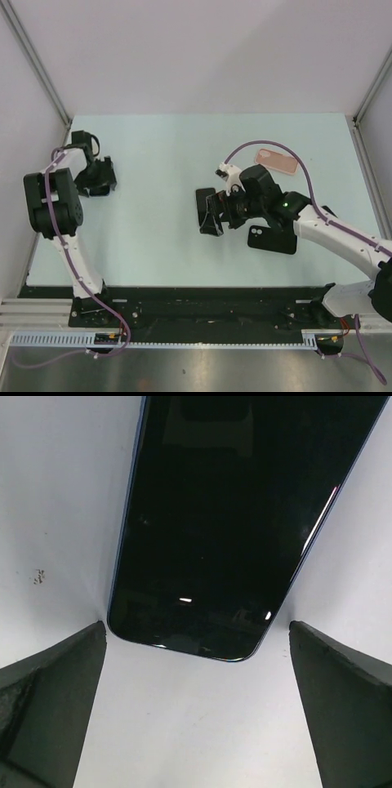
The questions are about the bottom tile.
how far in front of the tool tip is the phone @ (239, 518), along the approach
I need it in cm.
1.6cm

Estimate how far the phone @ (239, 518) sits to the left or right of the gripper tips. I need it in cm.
1.6cm right

